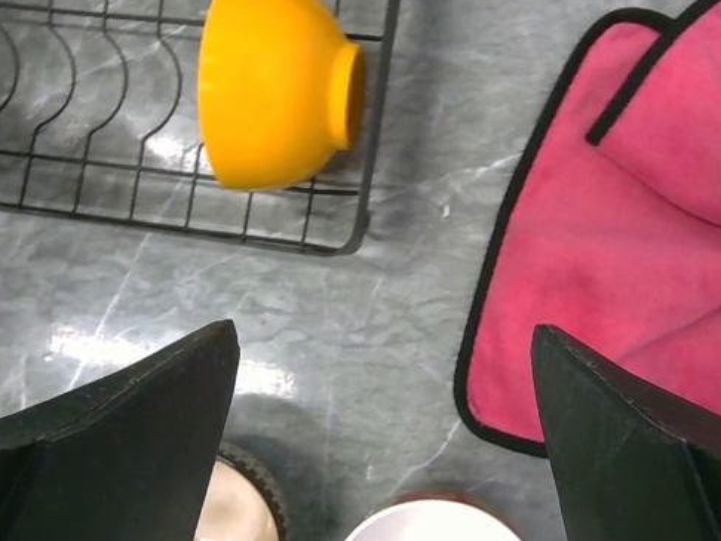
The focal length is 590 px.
Tell me how far into the scene the point at (6, 349) sits, measured from the camera.
[1] 0.241 metres [2] 0.669 metres [3] 0.401 metres
3
Judging from the image, how far is the point at (387, 332) from the point at (82, 224)?
[1] 0.211 metres [2] 0.437 metres
1
Checking: how far is the point at (270, 506) from my camera right now?
[1] 0.211 metres [2] 0.318 metres [3] 0.477 metres
2
